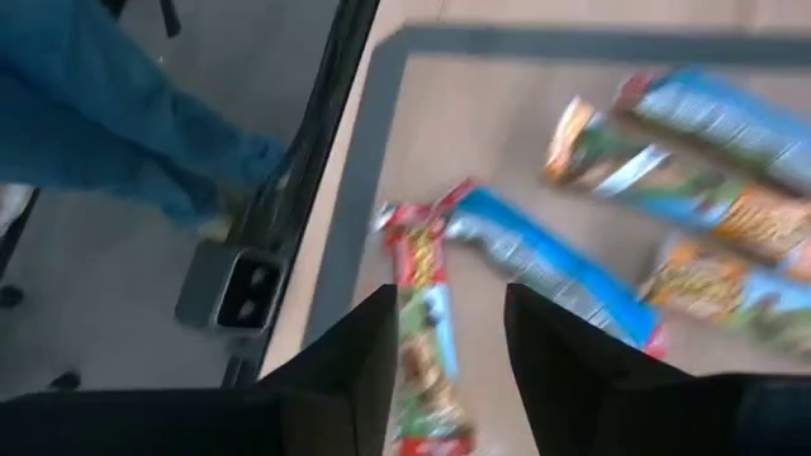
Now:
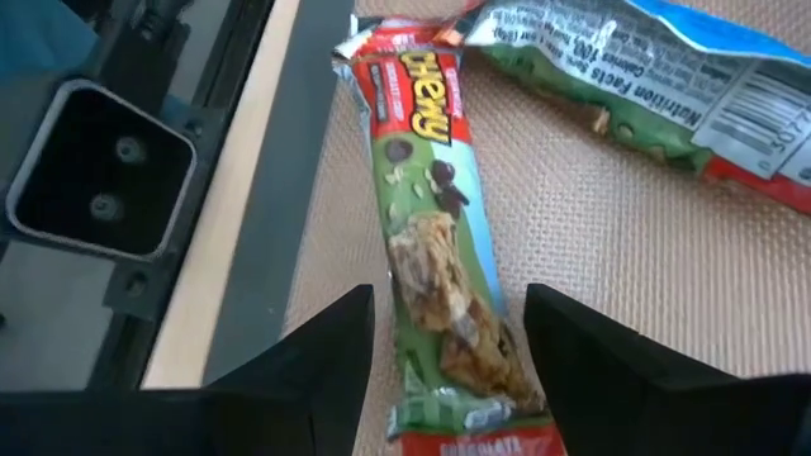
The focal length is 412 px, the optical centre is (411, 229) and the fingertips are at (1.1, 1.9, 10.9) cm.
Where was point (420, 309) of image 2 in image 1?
[413, 381]
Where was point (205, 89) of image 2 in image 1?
[286, 219]
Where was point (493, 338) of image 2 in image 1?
[449, 392]
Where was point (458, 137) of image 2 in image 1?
[438, 281]
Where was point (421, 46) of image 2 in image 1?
[419, 226]
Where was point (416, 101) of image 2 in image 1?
[416, 265]
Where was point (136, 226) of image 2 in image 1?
[257, 314]
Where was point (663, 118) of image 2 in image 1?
[541, 285]
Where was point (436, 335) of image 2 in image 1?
[420, 393]
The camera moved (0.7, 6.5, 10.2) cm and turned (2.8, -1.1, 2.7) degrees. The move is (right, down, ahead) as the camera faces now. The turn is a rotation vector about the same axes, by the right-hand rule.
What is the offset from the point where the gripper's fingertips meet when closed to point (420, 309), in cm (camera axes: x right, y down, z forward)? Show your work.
In image 1: (413, 381)
Lens distortion: small
Corrected for the turn = (413, 381) rotated by (-2.8, 1.1, -2.7) degrees = (429, 404)
Disparity in y = 404 − 309 = 95 px
Pixels from centre = 404 − 229 = 175 px
Depth = (focal length × move down − pixels from centre × move ahead) ÷ disparity = (412 × 6.5 − 175 × 10.2) ÷ 95 = (2678 − 1785) ÷ 95 = 893 ÷ 95 = 9.4 cm
Right of the camera = (x − centre x) × depth ÷ focal length = (420 − 411) × 9.4 ÷ 412 = 0.2 cm
Down from the camera = (y − centre y) × depth ÷ focal length = (309 − 229) × 9.4 ÷ 412 = 1.8 cm
From the fingertips = (right, down, depth) − fingertips = (0.2, 1.8, 9.4) − (1.1, 1.9, 10.9) = (-0.9, -0.1, -1.5) cm
Between the fingers? yes
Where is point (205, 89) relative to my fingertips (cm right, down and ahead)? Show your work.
In image 1: (286, 219)
Lens distortion: small
Corrected for the turn = (286, 219) rotated by (-2.8, 1.1, -2.7) degrees = (295, 245)
Disparity in y = 245 − 89 = 156 px
Pixels from centre = 245 − 229 = 16 px
Depth = (focal length × move down − pixels from centre × move ahead) ÷ disparity = (412 × 6.5 − 16 × 10.2) ÷ 156 = (2678 − 163.2) ÷ 156 = 2514.8 ÷ 156 = 16.1 cm
Right of the camera = (x − centre x) × depth ÷ focal length = (205 − 411) × 16.1 ÷ 412 = -8.1 cm
Down from the camera = (y − centre y) × depth ÷ focal length = (89 − 229) × 16.1 ÷ 412 = -5.5 cm
From the fingertips = (right, down, depth) − fingertips = (-8.1, -5.5, 16.1) − (1.1, 1.9, 10.9) = (-9.2, -7.4, 5.2) cm
Between the fingers? no
